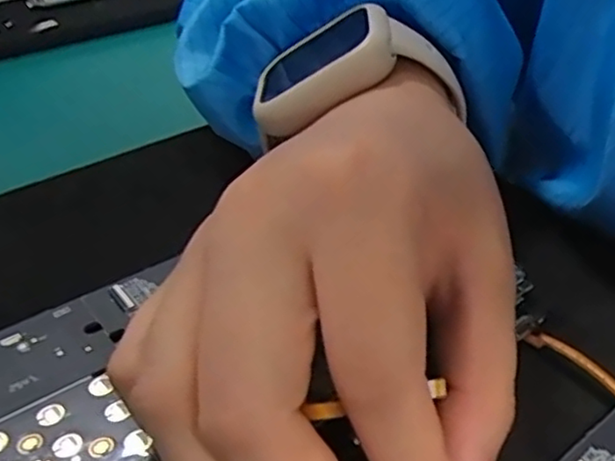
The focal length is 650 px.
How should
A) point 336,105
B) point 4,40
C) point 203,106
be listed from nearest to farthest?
point 336,105 < point 203,106 < point 4,40

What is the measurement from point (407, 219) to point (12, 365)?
113 mm

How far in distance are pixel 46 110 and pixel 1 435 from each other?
0.349m

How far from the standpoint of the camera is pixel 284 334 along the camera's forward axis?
11.9cm

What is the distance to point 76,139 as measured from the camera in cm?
49.4

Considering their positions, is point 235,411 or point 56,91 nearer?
point 235,411

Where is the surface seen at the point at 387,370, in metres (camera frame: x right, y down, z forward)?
(0.015, 0.025, 0.118)

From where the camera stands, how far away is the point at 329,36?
0.704ft

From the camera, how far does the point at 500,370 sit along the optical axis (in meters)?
0.141

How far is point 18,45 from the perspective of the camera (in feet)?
1.388

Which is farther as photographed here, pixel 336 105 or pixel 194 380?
pixel 336 105

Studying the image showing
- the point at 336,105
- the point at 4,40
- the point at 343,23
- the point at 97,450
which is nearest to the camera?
the point at 97,450

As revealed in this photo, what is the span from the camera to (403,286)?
0.398 feet

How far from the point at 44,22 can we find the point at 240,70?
0.258m

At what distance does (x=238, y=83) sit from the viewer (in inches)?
9.03

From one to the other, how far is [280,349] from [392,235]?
30 mm

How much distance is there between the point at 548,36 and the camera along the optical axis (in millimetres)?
220

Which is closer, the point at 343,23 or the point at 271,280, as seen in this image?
the point at 271,280

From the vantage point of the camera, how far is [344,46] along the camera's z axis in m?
0.210

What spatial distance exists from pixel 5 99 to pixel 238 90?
0.272 metres

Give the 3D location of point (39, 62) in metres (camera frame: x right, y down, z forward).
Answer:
(-0.169, -0.107, 0.428)

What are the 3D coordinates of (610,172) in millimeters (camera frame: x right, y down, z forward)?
(86, -16, 181)
